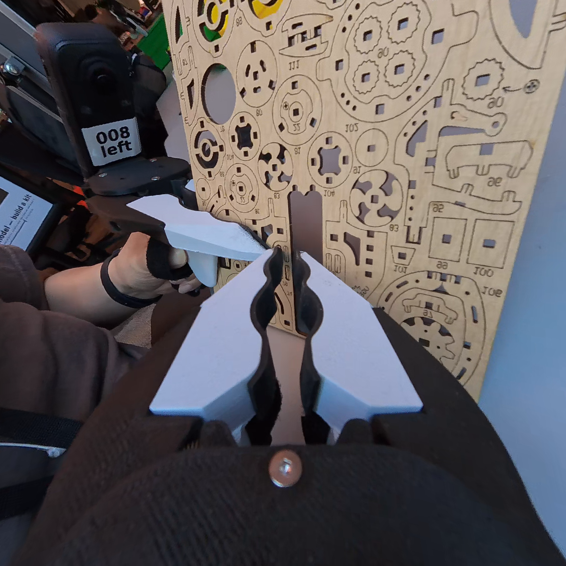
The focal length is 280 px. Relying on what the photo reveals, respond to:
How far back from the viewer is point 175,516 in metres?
0.046

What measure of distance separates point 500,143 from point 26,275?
403 mm

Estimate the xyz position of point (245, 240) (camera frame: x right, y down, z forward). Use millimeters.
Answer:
(-20, -24, 154)

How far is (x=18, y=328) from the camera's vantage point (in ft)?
0.748

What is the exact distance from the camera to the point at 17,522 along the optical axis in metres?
0.159

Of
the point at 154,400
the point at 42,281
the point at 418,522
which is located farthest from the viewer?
the point at 42,281

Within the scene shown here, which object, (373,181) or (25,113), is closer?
(373,181)

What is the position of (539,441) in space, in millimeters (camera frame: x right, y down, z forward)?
(92, 56, 98)

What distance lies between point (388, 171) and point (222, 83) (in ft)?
1.947

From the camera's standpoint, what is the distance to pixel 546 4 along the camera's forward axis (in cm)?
6.5

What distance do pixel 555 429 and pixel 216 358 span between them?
4.74 inches

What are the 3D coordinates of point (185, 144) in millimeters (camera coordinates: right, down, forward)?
(-173, -248, 492)

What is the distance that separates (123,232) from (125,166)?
0.079 metres

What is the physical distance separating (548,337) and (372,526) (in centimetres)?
11.2

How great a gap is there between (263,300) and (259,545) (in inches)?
2.68

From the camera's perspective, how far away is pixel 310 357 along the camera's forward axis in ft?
0.252

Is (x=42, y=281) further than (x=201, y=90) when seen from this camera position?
Yes

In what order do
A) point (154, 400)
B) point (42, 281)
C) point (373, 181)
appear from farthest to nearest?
point (42, 281) → point (373, 181) → point (154, 400)

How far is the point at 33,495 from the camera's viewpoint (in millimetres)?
167

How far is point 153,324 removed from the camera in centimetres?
40.6

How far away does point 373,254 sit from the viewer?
117 millimetres

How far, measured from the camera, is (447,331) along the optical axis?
0.108 metres

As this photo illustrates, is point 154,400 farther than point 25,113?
No
